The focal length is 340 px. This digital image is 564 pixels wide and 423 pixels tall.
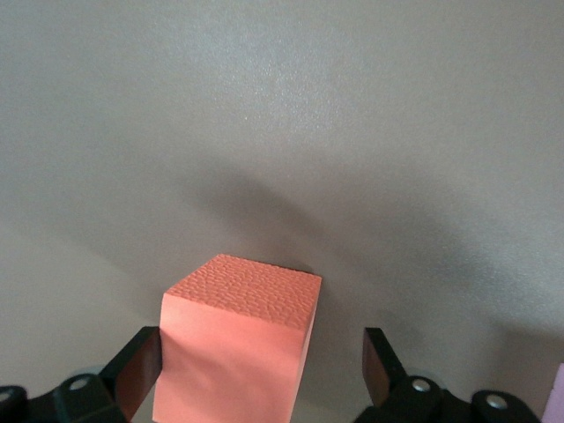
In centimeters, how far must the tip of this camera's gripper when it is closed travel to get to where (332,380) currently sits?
6.9

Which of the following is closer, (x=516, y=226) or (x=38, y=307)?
(x=516, y=226)

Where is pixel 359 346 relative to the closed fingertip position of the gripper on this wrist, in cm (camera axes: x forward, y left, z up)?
(3.6, -5.5, -1.5)

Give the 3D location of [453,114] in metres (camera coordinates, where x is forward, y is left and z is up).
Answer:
(0.171, -0.085, 0.051)

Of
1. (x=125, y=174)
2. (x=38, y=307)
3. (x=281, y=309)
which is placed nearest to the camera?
(x=281, y=309)

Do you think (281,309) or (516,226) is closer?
(281,309)

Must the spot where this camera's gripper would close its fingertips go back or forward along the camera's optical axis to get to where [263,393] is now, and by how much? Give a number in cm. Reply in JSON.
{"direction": "back", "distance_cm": 2.2}

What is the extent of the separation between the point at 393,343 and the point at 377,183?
9.4 centimetres

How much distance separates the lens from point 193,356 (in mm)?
144

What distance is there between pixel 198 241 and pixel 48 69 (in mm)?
126

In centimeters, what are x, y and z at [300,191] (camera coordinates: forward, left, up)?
(18.7, -0.9, 1.3)

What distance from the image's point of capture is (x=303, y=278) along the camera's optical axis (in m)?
0.183

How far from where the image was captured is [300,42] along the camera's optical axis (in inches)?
6.76

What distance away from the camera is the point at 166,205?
19.6 centimetres

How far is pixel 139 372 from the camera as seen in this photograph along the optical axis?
5.03 inches

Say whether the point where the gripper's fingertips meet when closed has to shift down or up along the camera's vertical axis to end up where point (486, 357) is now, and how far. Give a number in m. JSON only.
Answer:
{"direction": "down", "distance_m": 0.019}

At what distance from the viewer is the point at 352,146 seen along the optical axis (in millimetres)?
179

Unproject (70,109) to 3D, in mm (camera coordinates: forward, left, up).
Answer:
(190, 120, 59)

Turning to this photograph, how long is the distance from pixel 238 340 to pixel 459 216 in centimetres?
13.0

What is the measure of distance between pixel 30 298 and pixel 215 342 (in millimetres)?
154

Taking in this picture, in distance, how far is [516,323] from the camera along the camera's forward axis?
189 millimetres

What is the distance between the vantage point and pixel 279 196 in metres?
0.188

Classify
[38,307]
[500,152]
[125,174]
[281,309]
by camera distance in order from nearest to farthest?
[281,309] → [500,152] → [125,174] → [38,307]

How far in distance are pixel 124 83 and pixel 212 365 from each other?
5.99 inches

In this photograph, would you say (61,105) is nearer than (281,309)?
No

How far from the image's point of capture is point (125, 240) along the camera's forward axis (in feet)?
0.664

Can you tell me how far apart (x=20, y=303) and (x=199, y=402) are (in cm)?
15.4
